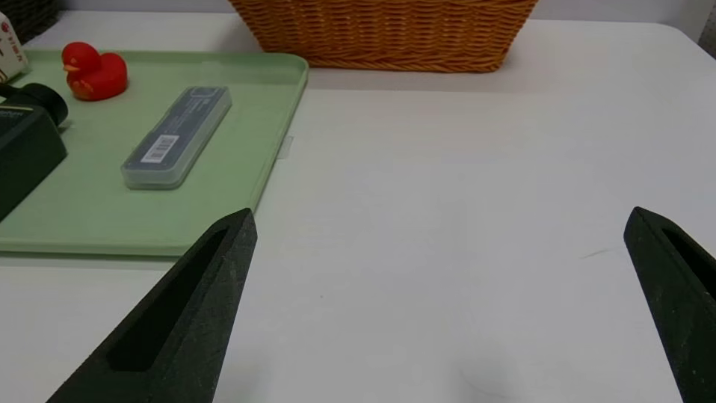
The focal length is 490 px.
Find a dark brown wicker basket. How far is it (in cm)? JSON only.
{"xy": [25, 8], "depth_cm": 49.6}
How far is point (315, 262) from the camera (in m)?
0.26
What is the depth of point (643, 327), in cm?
23.2
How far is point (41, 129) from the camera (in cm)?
29.7
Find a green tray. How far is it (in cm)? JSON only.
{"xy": [85, 216], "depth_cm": 28.0}
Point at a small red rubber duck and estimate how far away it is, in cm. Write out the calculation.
Pixel: (96, 70)
Edges: (94, 48), (94, 100)
Span in the image = 100 − 48 = 52 px
Actual span ≈ 4.1 cm
Distance = focal length × actual span ÷ span in the image = 490 × 4.1 ÷ 52 = 38.6 cm
